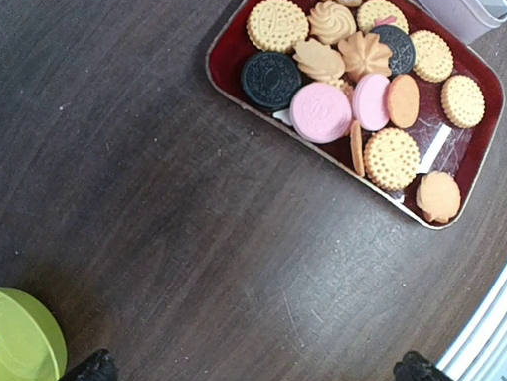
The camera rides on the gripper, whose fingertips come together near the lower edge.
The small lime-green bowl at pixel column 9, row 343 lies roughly 26.9 cm from the fingertips.
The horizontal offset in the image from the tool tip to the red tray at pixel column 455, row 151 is 17.6 cm right.
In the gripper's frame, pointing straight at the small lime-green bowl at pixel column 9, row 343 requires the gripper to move down.
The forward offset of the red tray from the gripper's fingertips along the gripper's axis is 19.1 cm.
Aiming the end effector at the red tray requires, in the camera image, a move up.
